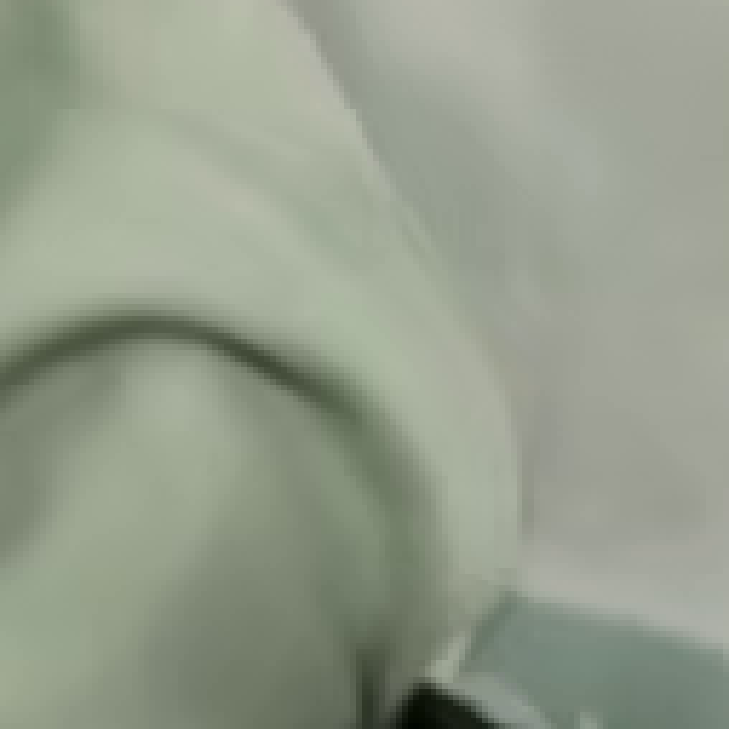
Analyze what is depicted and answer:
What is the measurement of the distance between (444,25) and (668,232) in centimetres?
3.5

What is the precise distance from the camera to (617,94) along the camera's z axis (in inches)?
5.94

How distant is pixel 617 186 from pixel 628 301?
0.01 m

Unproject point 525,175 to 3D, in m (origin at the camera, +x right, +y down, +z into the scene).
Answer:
(0.018, -0.022, 0.159)

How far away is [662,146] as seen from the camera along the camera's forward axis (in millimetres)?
150

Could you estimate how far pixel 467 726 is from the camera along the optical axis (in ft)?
0.57

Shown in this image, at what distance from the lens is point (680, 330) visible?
15.5cm

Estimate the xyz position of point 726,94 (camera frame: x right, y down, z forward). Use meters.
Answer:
(0.037, -0.028, 0.145)

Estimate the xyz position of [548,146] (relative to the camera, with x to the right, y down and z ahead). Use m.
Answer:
(0.021, -0.025, 0.157)

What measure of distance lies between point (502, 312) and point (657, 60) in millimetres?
35

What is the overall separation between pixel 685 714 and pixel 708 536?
0.03 m

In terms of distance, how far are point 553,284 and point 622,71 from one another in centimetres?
2.6

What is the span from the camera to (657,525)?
0.17 metres

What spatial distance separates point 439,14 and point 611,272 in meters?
0.04

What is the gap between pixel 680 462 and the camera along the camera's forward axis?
0.525 feet

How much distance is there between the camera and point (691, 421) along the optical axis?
0.16 meters

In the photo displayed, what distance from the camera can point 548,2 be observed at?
0.15 meters

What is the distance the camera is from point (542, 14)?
0.500ft
